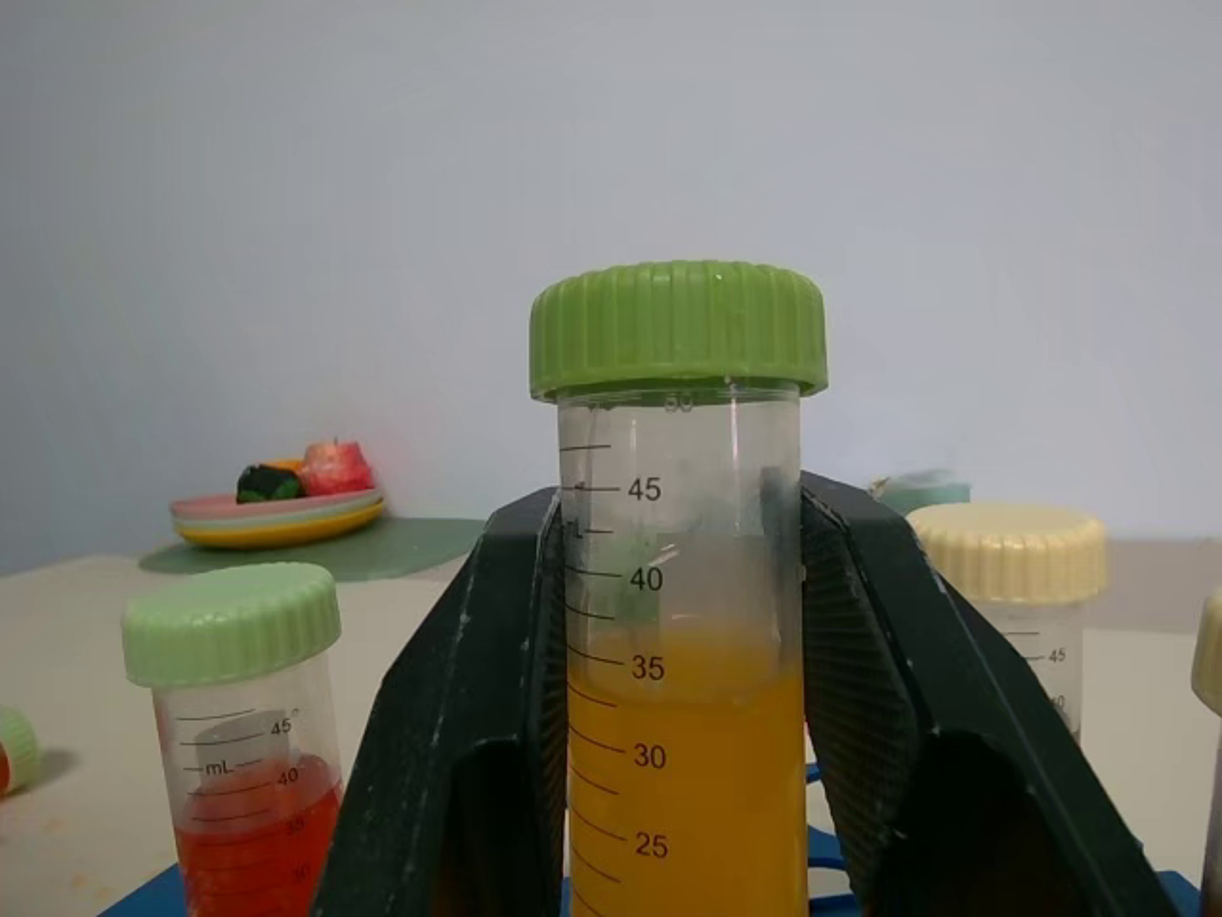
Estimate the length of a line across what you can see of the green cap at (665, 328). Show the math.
Actual size: about 3.3 cm
Edges: (531, 333), (823, 324)
Size in pixels = sqrt((823 - 531)^2 + (333 - 324)^2) = 292 px
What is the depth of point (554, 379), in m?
0.082
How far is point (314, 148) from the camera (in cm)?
79.1
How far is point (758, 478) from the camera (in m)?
0.081
